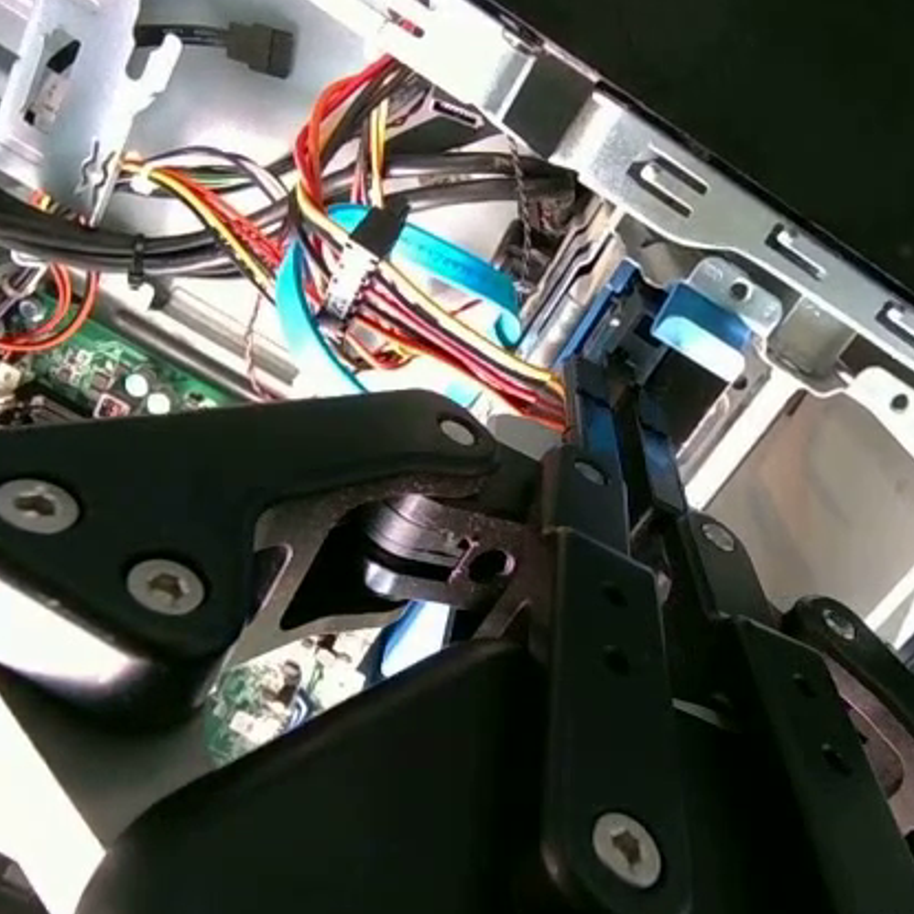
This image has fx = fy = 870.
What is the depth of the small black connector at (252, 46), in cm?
25.6
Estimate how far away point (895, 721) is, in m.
0.110
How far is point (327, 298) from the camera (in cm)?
16.0
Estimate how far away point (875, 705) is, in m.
0.112
